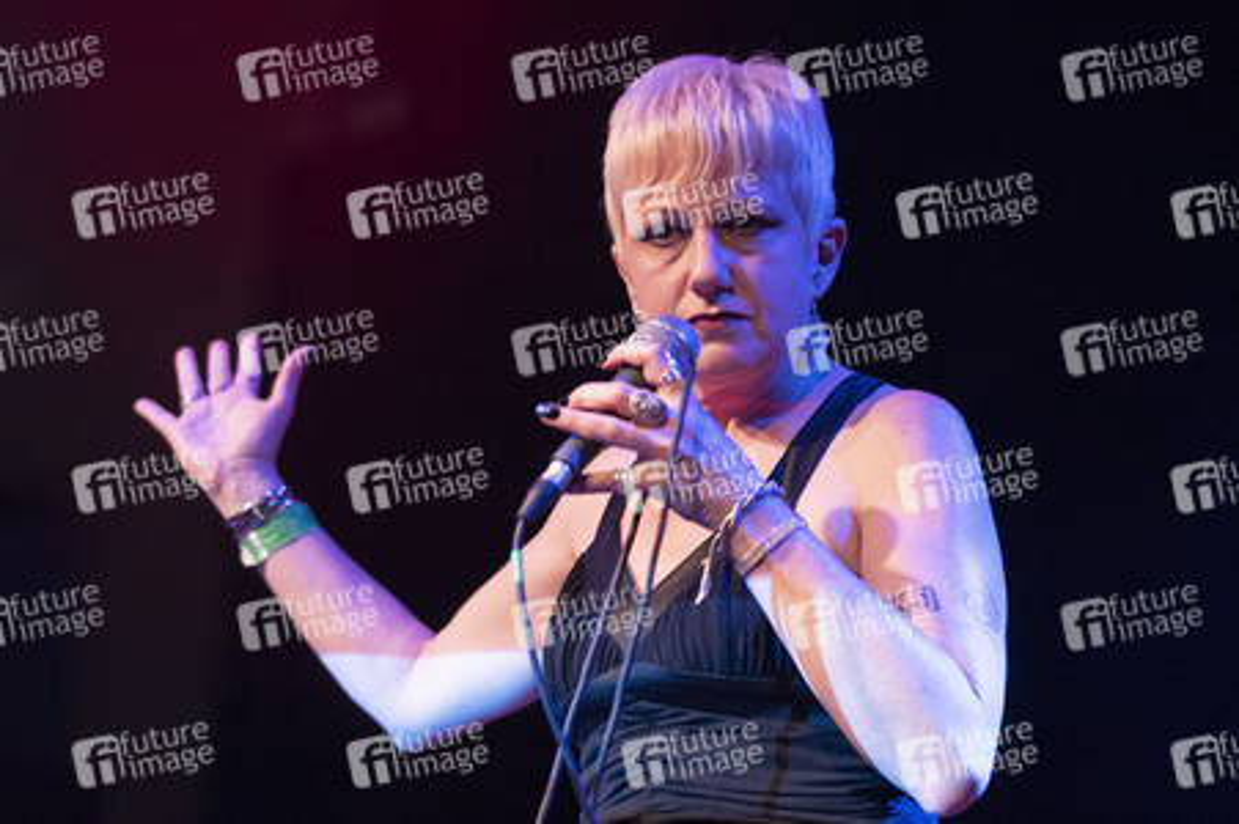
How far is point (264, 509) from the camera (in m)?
3.37
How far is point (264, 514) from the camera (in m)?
3.37
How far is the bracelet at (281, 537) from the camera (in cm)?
338.0
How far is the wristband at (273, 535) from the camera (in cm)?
338.0
